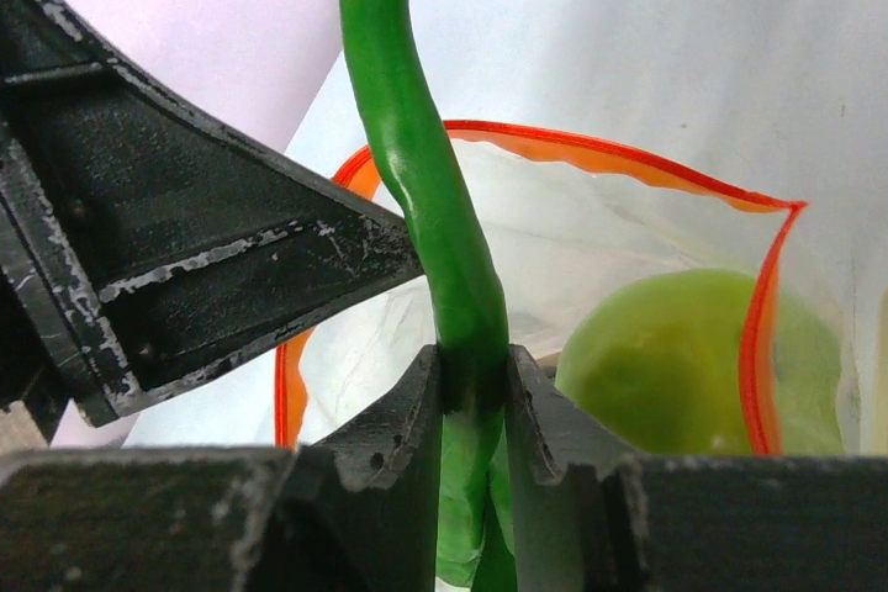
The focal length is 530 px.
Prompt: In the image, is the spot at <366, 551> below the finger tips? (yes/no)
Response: Yes.

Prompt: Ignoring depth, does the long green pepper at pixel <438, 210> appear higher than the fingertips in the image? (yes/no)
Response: Yes.

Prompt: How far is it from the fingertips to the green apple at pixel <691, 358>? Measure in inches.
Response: 2.8 inches away.

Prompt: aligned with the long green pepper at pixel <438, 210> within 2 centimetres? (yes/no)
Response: No.

